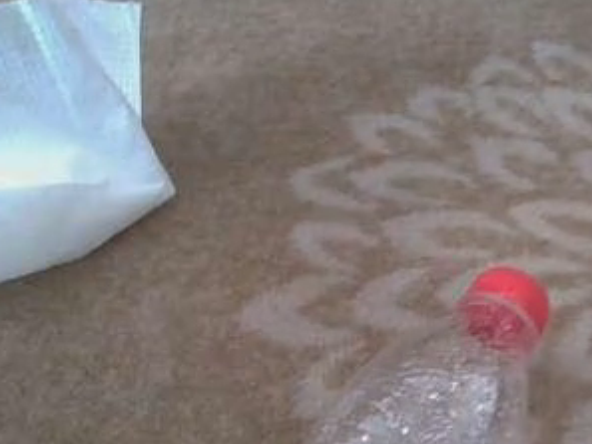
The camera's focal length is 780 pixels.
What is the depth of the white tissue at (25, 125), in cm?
34.8
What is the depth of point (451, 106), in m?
0.45
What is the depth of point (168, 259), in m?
0.37
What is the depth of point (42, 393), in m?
0.32
